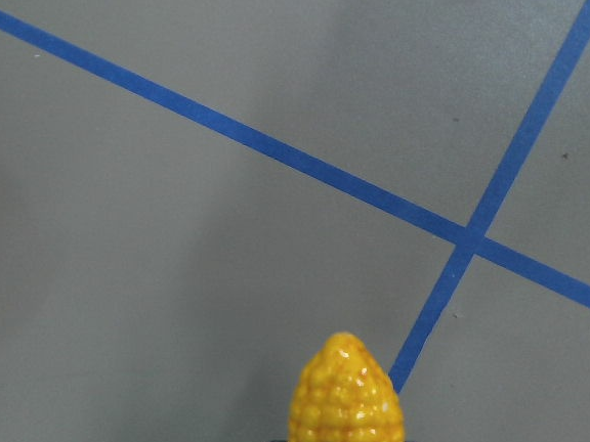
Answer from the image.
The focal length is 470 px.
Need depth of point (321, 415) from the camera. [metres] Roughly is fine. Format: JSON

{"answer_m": 0.15}

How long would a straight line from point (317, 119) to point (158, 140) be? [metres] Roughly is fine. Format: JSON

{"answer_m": 0.09}

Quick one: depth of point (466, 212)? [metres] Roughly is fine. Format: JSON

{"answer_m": 0.24}

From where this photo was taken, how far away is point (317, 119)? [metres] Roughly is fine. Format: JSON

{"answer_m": 0.25}

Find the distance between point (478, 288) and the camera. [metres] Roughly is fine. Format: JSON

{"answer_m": 0.24}

